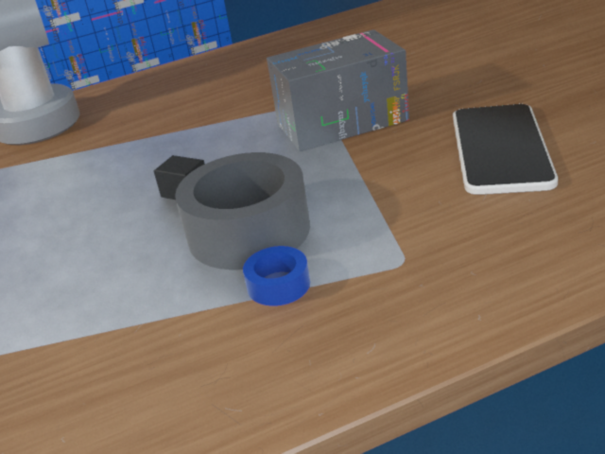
* **range to the phone @ (502,150):** 647 millimetres
* **lens-to-surface at (478,109) distance:** 721 millimetres
* **depth reading for the box @ (339,89):** 694 millimetres
* **range to the surface at (10,179):** 752 millimetres
* **distance from camera to the surface at (466,114):** 714 millimetres
* **nearest to cam (the surface at (96,410)|the surface at (45,122)):** the surface at (96,410)
* **depth of the surface at (286,261):** 545 millimetres
